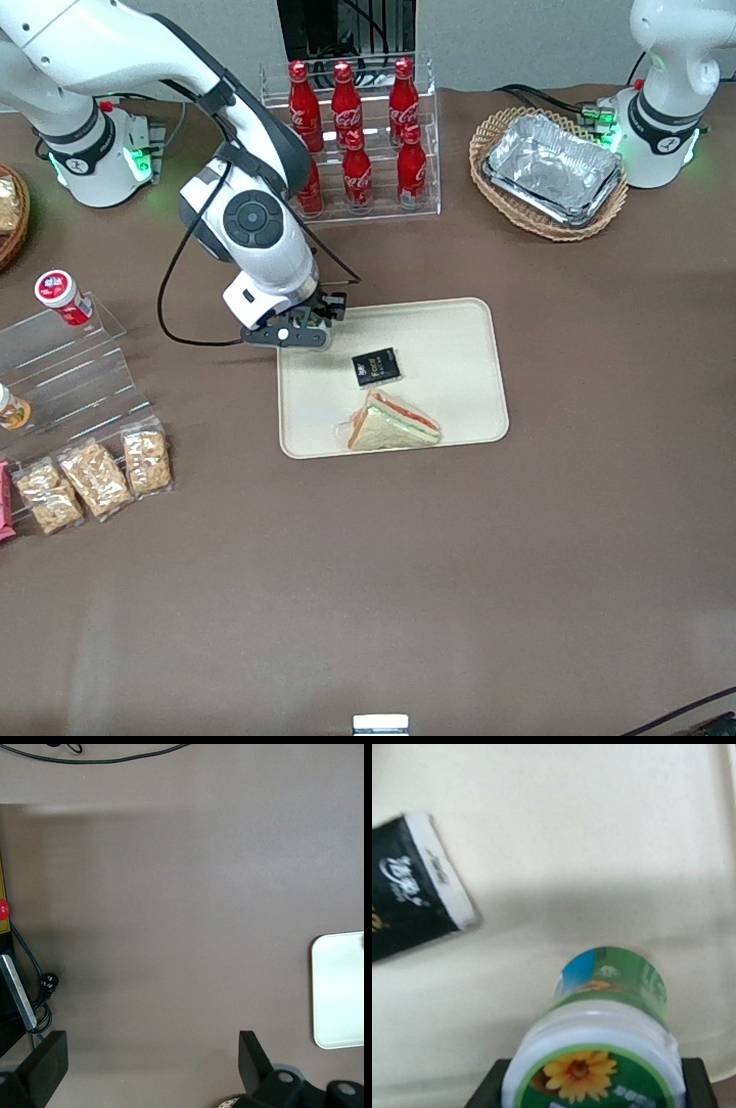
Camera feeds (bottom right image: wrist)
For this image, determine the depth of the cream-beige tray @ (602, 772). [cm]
Somewhere near 20.4 cm.
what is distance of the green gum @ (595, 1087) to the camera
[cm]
It's roughly 12.9 cm from the lens.
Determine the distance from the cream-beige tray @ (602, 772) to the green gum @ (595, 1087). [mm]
My estimate is 136 mm.
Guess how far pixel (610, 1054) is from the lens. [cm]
Approximately 12.6 cm.
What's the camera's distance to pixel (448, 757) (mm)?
Depth: 217 mm.
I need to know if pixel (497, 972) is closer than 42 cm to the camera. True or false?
true
